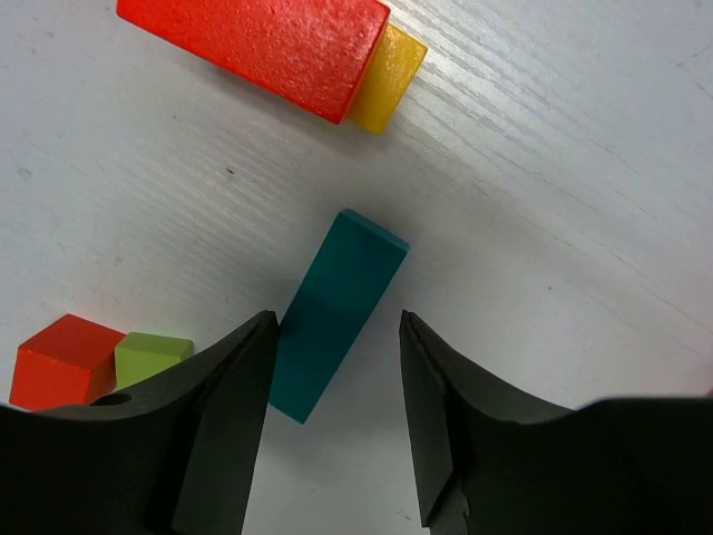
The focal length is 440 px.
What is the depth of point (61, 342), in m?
0.150
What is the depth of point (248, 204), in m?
0.148
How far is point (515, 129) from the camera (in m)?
0.137
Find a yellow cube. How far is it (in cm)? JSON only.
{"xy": [397, 60], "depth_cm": 10.9}
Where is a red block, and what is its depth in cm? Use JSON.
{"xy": [65, 362], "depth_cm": 14.3}
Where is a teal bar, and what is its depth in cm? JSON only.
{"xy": [360, 255], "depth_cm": 14.0}
